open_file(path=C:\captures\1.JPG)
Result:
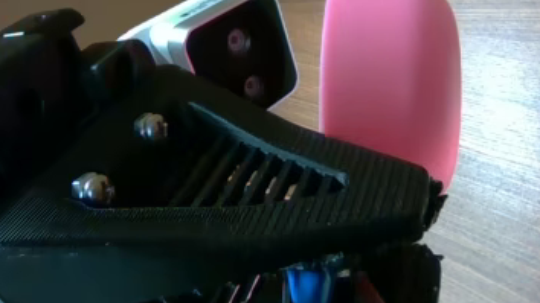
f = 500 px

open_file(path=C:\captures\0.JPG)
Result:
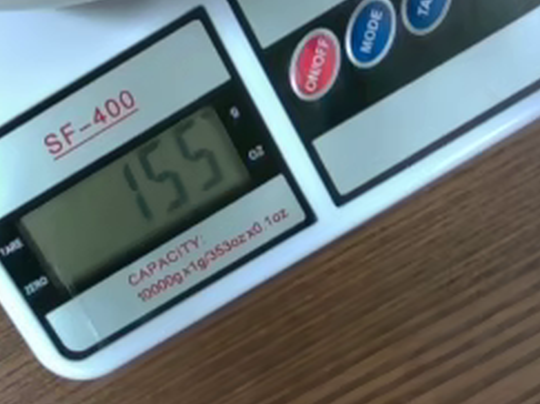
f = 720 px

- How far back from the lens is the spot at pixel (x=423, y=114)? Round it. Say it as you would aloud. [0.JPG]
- Eighteen centimetres
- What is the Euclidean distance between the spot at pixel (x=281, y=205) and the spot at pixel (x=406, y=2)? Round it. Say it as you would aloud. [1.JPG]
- Five centimetres
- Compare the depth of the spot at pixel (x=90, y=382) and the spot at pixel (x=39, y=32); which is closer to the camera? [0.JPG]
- The spot at pixel (x=39, y=32)
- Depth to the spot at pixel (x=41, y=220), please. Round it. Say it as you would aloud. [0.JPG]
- Sixteen centimetres
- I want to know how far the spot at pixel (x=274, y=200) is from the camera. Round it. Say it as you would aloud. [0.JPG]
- Seventeen centimetres
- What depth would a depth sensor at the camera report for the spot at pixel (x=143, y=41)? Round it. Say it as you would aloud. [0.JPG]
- Sixteen centimetres
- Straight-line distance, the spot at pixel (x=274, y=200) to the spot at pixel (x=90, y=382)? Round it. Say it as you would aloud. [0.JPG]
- Seven centimetres
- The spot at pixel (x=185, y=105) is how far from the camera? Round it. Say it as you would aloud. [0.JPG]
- Sixteen centimetres
